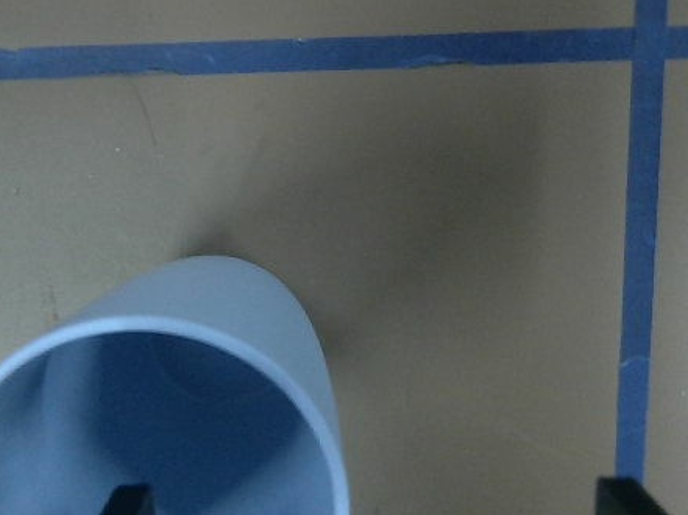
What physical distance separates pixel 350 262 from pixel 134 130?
0.080 m

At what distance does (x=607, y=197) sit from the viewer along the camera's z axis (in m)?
0.232

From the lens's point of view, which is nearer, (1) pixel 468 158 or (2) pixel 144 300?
(2) pixel 144 300

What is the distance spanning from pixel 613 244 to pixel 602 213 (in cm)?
1.1

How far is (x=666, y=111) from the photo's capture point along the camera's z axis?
0.744 ft

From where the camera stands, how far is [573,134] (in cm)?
22.8

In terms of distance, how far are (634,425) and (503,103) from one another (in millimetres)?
117

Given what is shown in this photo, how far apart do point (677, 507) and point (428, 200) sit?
139 mm

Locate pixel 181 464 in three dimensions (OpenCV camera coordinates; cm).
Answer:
(-4.9, 6.2, 21.7)

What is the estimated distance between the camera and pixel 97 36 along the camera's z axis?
0.218 metres

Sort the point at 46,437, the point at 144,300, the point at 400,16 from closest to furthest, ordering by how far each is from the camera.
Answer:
the point at 144,300
the point at 46,437
the point at 400,16

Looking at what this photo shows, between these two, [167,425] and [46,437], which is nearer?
[46,437]

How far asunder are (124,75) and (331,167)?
0.231 ft

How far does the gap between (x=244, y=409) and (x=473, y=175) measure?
0.107 m

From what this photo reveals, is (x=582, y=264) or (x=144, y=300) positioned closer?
(x=144, y=300)

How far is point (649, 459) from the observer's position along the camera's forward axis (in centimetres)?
25.2

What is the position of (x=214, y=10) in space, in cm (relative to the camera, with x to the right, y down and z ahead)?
(-3.9, -7.5, 21.7)

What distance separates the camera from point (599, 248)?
236 mm

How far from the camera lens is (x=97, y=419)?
206 mm

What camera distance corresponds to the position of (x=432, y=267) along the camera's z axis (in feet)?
0.774

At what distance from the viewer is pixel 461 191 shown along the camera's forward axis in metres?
0.231

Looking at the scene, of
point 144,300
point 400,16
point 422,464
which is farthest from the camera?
point 422,464

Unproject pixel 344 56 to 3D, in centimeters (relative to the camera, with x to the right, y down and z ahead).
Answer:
(0.0, -6.2, 22.1)
